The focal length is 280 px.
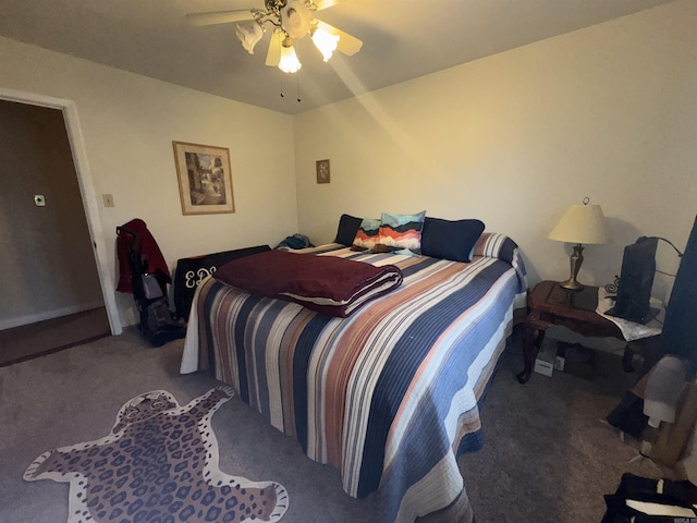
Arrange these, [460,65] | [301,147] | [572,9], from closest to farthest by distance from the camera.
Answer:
[572,9] → [460,65] → [301,147]

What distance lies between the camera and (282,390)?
4.49 feet

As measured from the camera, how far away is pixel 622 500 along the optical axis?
0.92 m

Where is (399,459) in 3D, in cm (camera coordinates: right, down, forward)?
(17, 65, 91)

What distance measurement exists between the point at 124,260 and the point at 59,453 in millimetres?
1602

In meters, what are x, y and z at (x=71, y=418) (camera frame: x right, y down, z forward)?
(-1.64, 0.93, 1.65)

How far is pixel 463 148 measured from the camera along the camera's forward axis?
2.57 m

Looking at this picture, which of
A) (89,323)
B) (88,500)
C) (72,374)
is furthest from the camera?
(89,323)

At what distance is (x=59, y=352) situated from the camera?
7.68 ft

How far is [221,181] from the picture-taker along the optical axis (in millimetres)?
3234

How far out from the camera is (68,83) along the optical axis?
7.29 ft

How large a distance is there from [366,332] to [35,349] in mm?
3080

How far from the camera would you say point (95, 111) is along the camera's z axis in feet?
7.77

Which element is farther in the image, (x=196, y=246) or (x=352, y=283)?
(x=196, y=246)

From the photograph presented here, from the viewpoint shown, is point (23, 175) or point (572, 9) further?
point (23, 175)

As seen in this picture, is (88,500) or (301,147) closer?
(88,500)

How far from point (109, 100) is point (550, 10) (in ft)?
11.2

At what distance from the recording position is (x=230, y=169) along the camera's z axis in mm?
3291

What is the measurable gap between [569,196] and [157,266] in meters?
3.56

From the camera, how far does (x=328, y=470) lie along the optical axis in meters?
1.33

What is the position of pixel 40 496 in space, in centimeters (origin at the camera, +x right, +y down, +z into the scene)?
(-135, 103, 123)

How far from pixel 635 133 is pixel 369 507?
8.85 ft

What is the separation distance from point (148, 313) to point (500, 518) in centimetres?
285
